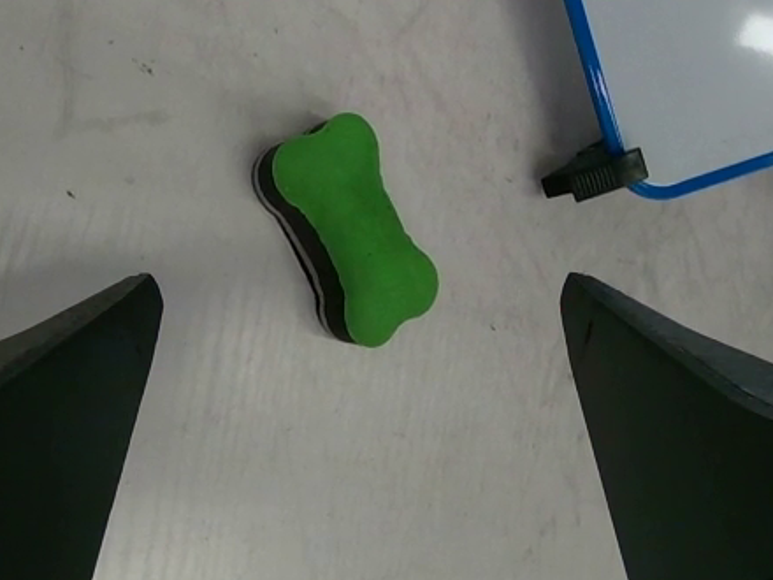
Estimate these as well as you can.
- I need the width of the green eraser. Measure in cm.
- Around 3.5 centimetres
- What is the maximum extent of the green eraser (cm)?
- Around 6.9 centimetres
